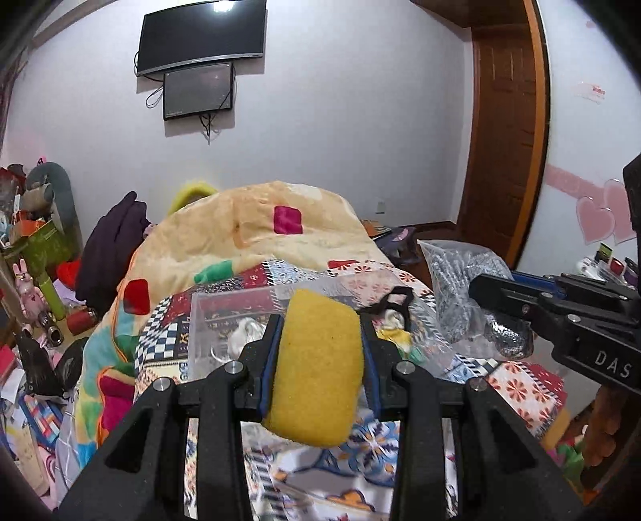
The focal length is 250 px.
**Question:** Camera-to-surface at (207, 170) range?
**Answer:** Roughly 4.2 feet.

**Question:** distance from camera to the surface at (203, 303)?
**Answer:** Roughly 0.8 feet.

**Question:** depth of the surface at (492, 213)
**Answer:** Roughly 5.5 feet.

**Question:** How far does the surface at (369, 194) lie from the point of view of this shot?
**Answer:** Roughly 5.7 feet.

